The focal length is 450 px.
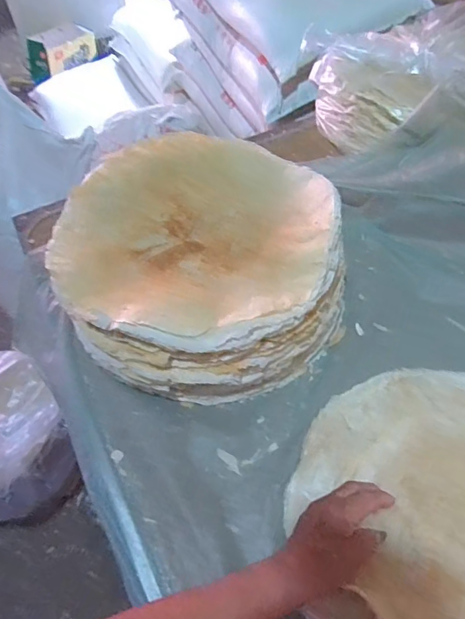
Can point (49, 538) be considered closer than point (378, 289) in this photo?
No

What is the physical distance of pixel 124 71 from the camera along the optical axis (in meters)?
2.193

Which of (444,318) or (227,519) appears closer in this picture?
(227,519)

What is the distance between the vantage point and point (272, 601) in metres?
0.379

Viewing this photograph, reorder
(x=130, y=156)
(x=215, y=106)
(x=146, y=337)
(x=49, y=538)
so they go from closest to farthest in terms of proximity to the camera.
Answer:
(x=146, y=337) → (x=130, y=156) → (x=49, y=538) → (x=215, y=106)

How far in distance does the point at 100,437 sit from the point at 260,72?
3.588 ft

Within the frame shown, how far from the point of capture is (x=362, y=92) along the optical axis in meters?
0.777

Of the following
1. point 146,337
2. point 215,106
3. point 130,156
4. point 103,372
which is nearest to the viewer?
point 146,337

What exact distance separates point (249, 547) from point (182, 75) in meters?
1.748

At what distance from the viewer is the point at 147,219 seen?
590 millimetres

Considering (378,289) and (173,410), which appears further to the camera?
(378,289)

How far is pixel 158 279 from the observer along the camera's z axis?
517 mm

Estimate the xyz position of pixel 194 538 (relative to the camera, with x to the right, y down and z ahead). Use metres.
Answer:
(-0.040, 0.241, 0.483)

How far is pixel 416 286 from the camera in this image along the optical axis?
0.676m

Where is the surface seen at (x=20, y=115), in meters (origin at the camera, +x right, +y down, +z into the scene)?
(-0.593, -0.543, 1.236)

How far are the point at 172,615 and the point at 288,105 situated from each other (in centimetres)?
117.3

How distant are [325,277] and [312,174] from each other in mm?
180

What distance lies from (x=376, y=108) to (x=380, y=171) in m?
0.133

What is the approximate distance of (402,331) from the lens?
0.637 meters

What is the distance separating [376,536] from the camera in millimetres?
450

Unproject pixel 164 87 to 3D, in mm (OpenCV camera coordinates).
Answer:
(-275, -896, 1783)

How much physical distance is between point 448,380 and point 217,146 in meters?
0.457

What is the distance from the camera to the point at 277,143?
0.895m
